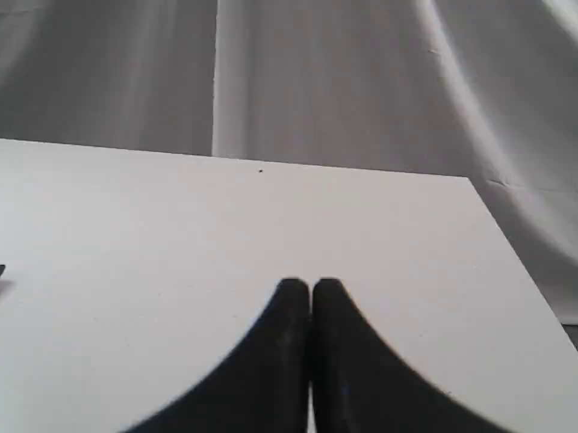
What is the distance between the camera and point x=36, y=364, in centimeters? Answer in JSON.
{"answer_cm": 38.1}
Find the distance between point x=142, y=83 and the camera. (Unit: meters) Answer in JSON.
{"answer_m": 1.389}
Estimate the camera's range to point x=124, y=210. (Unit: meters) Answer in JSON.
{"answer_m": 0.569}
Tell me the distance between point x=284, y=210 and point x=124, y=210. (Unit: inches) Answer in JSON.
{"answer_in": 6.5}
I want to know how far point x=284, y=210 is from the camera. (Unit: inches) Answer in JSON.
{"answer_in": 23.3}
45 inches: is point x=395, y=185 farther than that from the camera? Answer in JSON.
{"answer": false}
